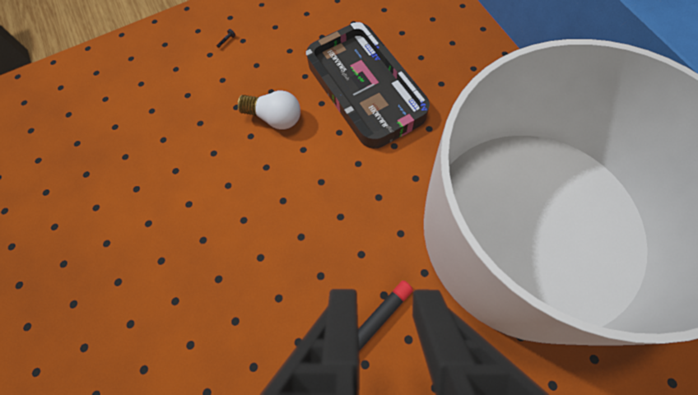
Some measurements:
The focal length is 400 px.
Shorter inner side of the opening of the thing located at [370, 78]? 44 mm
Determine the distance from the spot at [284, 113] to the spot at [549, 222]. 187 mm
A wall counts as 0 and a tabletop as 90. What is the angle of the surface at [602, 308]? 90°
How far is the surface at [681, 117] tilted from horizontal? 89°
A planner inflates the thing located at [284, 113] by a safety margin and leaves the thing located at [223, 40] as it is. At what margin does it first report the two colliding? 64 mm
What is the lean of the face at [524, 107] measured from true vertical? 3°
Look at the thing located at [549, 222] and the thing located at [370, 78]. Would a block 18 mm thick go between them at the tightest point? yes
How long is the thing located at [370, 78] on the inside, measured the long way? 88 mm
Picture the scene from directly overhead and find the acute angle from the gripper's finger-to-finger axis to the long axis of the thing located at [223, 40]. 55°
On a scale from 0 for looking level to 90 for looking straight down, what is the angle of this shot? 68°
